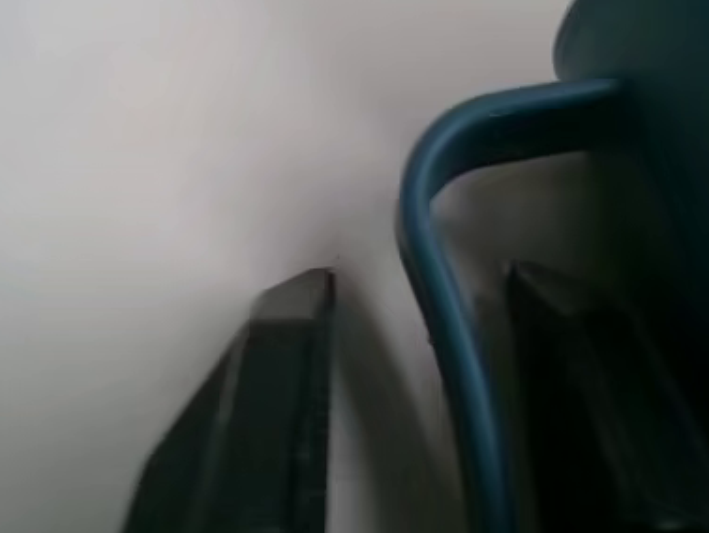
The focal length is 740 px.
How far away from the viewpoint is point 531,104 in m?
0.083

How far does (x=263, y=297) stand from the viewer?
8.4cm

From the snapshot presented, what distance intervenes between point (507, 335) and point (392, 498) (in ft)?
0.082

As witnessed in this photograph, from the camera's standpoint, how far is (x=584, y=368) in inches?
2.67

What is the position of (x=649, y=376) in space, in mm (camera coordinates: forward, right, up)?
(69, 28, -10)

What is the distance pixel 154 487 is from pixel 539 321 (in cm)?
4.1

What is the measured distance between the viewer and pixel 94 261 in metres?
0.100

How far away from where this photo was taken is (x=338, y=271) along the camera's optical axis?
0.104 m

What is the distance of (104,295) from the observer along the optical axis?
99mm

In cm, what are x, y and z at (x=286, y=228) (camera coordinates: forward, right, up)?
(10.6, -1.0, 0.6)

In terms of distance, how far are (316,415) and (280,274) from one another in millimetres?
35

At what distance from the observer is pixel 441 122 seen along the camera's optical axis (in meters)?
0.084

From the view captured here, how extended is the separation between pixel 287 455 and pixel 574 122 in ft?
0.163

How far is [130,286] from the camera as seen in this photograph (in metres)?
0.100

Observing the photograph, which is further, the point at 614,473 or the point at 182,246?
the point at 182,246

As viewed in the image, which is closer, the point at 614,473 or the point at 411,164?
the point at 614,473

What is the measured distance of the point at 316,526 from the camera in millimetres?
70

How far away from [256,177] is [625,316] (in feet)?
0.185

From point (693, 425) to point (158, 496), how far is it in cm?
4.7

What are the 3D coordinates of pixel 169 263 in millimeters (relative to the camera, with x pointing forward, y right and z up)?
(101, -25, 1)
